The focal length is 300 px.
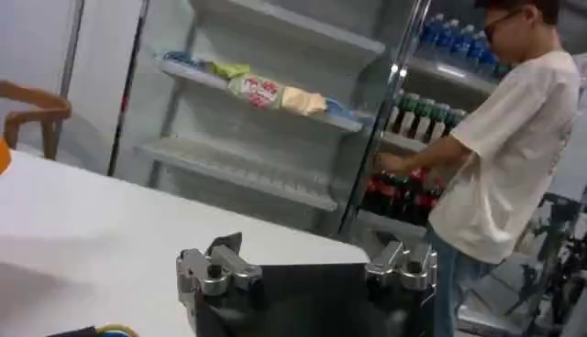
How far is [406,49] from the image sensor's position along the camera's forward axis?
44.16 inches

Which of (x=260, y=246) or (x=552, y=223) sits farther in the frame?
(x=552, y=223)

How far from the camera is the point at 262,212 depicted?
1673 millimetres

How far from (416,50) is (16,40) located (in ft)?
7.16

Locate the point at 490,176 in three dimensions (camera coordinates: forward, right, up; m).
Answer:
(0.911, 0.583, -0.006)

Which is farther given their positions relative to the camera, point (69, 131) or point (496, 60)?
point (69, 131)

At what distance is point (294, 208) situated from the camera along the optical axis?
1.67 meters

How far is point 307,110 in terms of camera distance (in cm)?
126.5

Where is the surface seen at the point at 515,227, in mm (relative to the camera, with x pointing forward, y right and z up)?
(946, 685, -167)

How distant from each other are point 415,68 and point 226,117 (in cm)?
95.0

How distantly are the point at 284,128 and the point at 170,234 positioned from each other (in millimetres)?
1185

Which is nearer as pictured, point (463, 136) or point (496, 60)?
point (463, 136)

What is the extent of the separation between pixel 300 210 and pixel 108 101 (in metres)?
1.29

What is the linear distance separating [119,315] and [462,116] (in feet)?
4.70

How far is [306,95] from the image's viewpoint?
127.0cm

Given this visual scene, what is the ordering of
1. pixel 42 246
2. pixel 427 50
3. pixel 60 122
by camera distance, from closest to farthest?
pixel 42 246
pixel 427 50
pixel 60 122

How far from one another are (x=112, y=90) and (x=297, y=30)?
1.19 meters

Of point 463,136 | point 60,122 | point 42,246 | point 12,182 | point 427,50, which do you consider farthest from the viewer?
point 60,122

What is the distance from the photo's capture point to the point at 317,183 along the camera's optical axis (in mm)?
1621

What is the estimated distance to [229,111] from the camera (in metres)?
1.61

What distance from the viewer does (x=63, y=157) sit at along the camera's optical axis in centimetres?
183.4

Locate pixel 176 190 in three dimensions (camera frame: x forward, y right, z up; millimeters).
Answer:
(1645, -655, -85)

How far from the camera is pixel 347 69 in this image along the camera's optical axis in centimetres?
159.5
